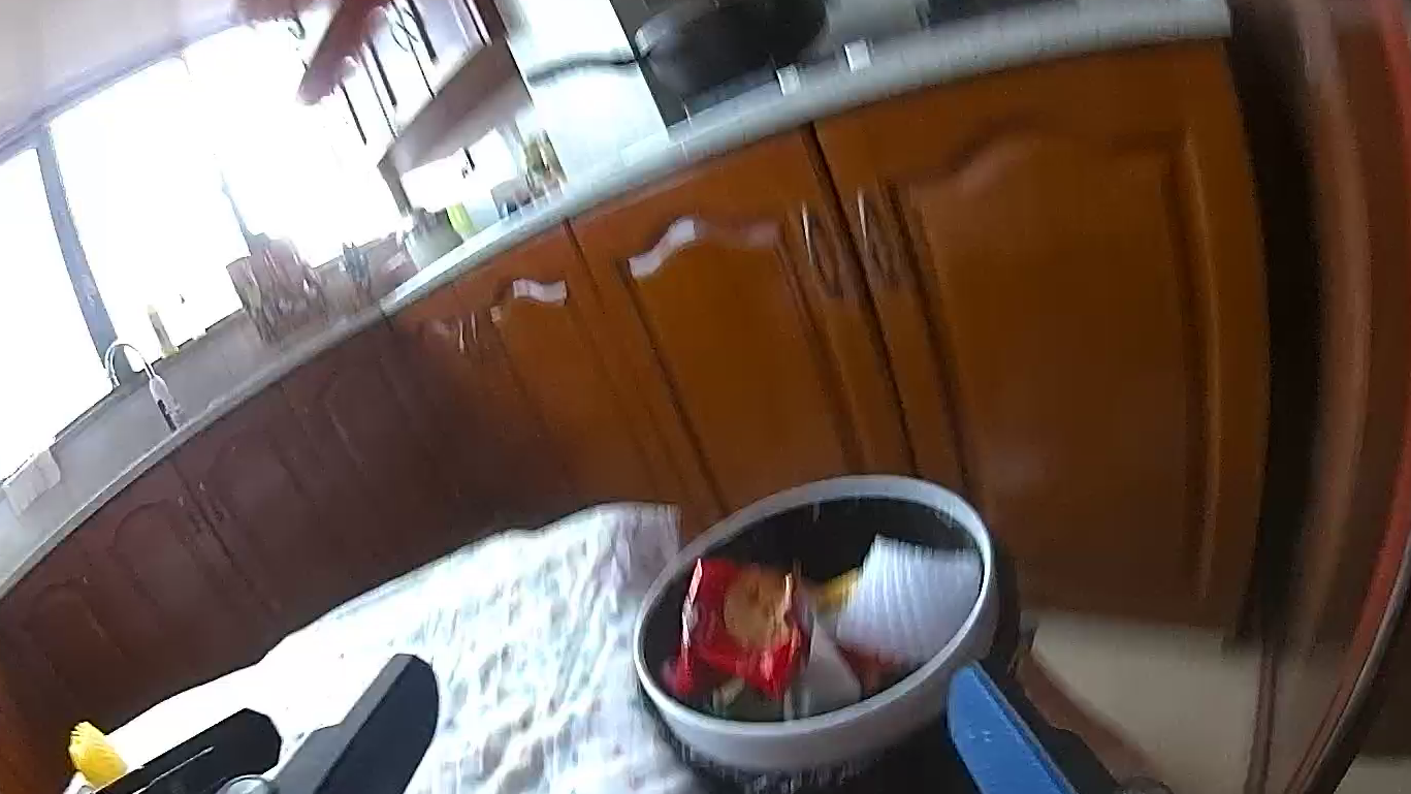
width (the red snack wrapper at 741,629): 6.3 cm
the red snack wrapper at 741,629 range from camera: 31.4 cm
